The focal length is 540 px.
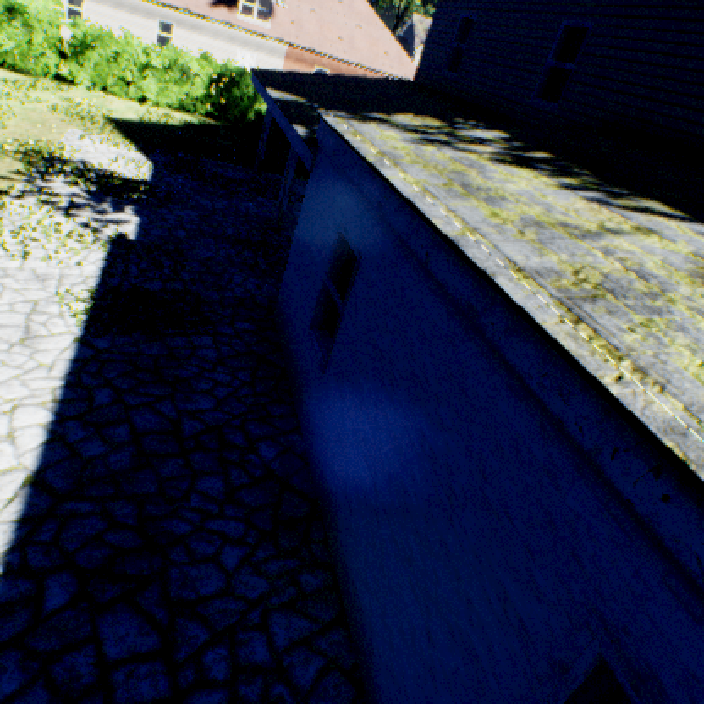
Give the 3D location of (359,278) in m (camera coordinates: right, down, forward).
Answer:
(0.08, -0.79, 5.67)

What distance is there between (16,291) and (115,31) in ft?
103

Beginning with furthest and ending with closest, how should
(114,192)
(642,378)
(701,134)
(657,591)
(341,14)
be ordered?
1. (341,14)
2. (114,192)
3. (701,134)
4. (642,378)
5. (657,591)

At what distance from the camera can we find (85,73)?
20070 millimetres

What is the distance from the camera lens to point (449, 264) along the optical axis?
3860mm

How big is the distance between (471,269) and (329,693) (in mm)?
3466

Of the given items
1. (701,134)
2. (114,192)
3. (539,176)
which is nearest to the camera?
(539,176)

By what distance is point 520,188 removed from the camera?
16.4 ft

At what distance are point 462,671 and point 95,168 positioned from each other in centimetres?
1370

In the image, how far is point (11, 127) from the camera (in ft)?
45.7

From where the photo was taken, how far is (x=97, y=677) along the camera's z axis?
406cm

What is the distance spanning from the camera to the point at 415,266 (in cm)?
449

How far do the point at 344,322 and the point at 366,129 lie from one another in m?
2.66

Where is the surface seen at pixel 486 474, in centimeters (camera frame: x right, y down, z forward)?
(81, 72, 333)

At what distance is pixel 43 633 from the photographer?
4.19m

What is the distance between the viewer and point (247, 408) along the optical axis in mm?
7072

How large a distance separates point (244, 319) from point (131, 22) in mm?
31480

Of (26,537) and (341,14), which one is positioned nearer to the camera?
(26,537)

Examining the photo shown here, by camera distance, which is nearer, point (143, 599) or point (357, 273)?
point (143, 599)

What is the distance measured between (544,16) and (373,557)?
461 inches

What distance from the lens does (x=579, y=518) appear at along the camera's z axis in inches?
103

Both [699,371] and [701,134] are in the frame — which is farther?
[701,134]

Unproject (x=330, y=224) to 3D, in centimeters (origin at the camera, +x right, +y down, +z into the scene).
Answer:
(-27, -166, 685)
